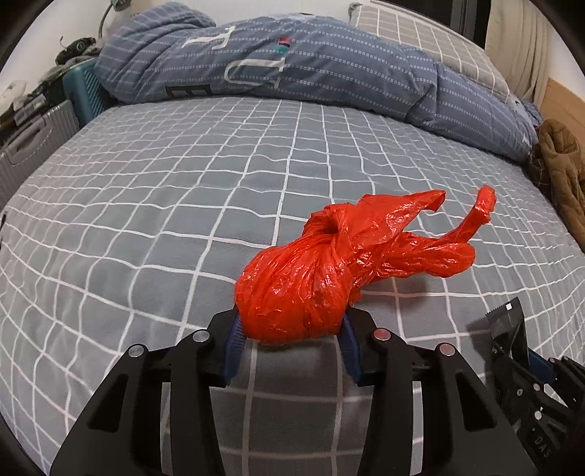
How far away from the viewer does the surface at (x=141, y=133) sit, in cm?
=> 34.4 cm
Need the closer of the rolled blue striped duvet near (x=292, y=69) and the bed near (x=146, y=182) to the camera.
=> The bed
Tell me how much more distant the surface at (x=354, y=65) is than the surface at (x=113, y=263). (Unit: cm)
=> 23.6 cm
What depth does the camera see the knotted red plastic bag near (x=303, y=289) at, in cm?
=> 8.6 cm
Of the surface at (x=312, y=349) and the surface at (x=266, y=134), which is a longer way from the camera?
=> The surface at (x=266, y=134)
